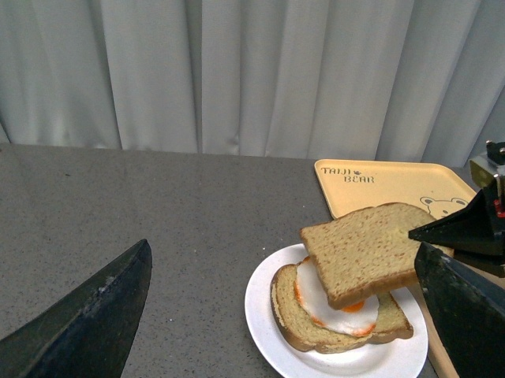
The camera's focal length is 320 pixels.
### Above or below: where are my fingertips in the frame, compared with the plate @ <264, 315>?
above

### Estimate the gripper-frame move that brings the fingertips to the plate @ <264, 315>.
right 0.2 in; down 8.9 in; forward 6.2 in

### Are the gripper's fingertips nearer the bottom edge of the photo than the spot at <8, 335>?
no

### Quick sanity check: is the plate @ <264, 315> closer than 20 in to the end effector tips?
yes

